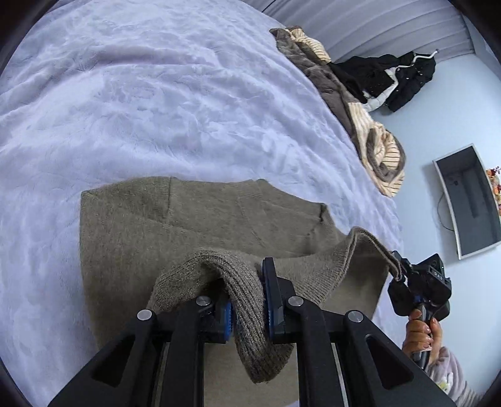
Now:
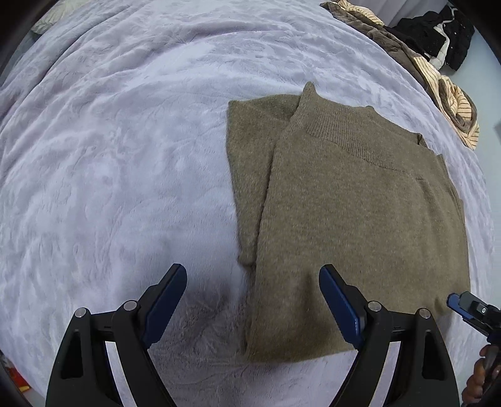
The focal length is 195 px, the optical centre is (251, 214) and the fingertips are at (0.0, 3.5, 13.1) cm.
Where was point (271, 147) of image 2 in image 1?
[121, 253]
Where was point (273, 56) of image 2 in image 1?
[159, 108]
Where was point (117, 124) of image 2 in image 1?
out of view
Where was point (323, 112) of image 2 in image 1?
[192, 199]
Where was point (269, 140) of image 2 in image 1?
[120, 244]
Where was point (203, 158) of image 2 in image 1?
[58, 267]
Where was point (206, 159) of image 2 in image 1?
[61, 268]
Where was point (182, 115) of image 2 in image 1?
[42, 205]
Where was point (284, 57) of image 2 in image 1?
[173, 108]
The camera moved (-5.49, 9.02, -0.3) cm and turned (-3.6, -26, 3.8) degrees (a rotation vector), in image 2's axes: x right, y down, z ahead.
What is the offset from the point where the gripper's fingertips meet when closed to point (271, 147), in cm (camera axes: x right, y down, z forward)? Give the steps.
Match in image 1: (121, 253)
Lens distortion: too large to triangulate
Estimated depth ≈ 16.1 cm
Right of the camera ≈ 1.7 cm
Down from the camera ≈ -5.8 cm
From the fingertips = (right, down, depth) - fingertips = (1.7, -5.8, 16.1) - (0.0, 3.5, 13.1) = (1.7, -9.3, 3.0) cm
If I closed now, would that point be between the fingertips? no
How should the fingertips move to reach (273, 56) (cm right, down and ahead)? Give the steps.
Match in image 1: (159, 108)
Lens distortion: too large to triangulate
Estimated depth ≈ 20.0 cm
Right of the camera ≈ 3.0 cm
Down from the camera ≈ -21.7 cm
From the fingertips = (right, down, depth) - fingertips = (3.0, -21.7, 20.0) - (0.0, 3.5, 13.1) = (3.0, -25.2, 6.9) cm
If I closed now, would that point be between the fingertips? no
